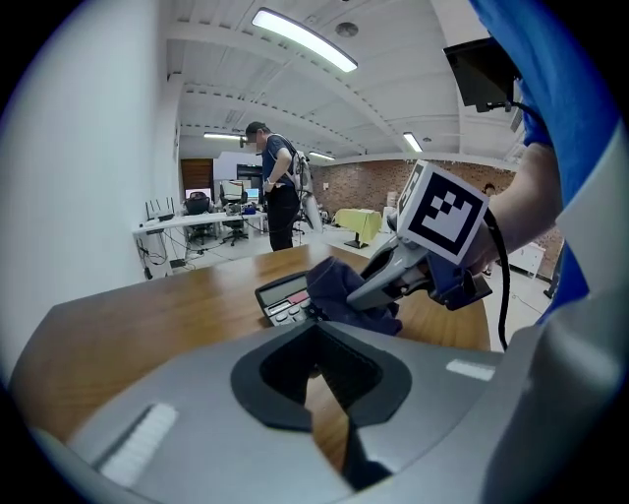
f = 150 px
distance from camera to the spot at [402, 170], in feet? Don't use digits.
thirteen feet
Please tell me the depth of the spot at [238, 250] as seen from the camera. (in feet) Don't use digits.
eight feet
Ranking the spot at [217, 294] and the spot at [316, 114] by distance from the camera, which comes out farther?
the spot at [316, 114]
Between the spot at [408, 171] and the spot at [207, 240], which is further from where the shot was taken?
the spot at [408, 171]
